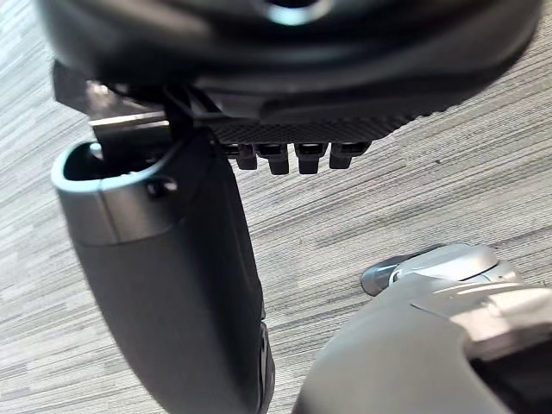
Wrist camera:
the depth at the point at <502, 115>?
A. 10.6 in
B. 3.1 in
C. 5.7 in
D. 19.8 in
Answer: D
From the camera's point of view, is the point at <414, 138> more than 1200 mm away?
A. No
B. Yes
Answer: A
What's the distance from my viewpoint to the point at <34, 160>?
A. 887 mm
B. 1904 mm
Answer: A
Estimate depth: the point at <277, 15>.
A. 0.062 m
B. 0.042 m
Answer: B
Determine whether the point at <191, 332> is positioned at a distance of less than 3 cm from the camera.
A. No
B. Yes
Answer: A
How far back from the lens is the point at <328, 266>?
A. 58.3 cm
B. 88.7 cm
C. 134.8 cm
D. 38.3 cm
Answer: A
